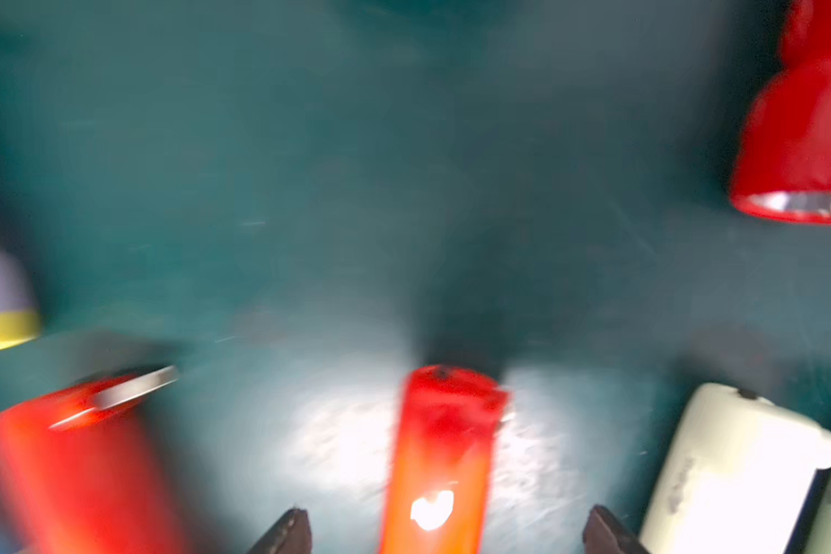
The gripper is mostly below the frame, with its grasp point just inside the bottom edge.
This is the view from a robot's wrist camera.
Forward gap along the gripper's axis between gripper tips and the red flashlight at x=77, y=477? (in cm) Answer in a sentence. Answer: Along the gripper's pointing direction, the red flashlight at x=77, y=477 lies ahead of the fingertips by 3.1 cm.
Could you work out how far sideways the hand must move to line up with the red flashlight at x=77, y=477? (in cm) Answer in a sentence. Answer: The horizontal offset in the image from the tool tip to the red flashlight at x=77, y=477 is 13.0 cm left.
